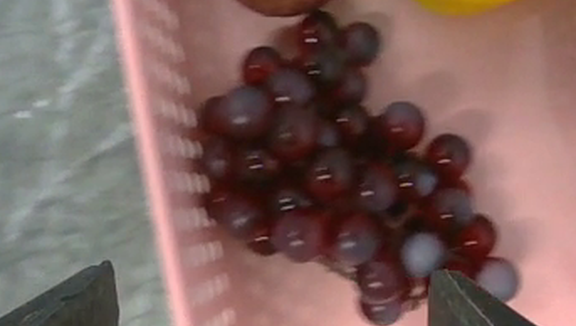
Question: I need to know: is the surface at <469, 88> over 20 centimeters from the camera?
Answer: Yes

